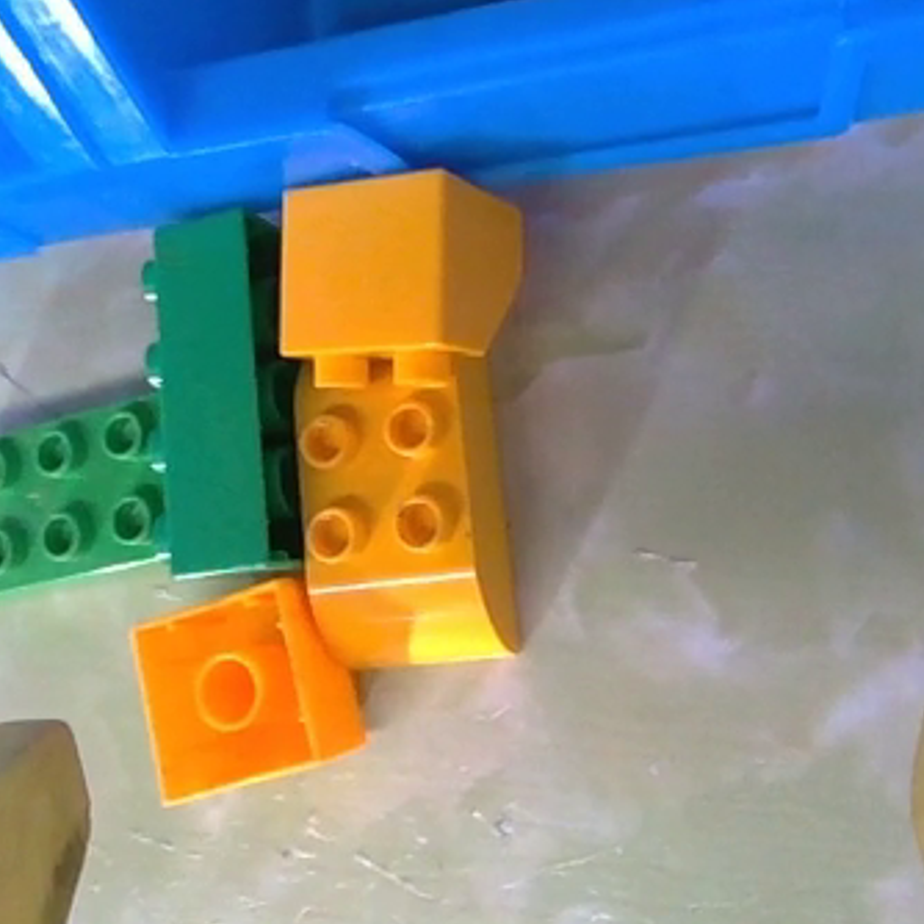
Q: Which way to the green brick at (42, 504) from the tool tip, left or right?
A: In the photo, the green brick at (42, 504) is found to the left of the gripper.
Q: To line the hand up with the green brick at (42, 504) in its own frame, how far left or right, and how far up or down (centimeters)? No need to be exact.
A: Aligning the claw with the green brick at (42, 504) in the tool frame takes 9 centimeters left and 4 centimeters down.
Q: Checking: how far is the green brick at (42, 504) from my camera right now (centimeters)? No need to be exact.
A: In camera coordinates, the green brick at (42, 504) has a depth of 21 centimeters.
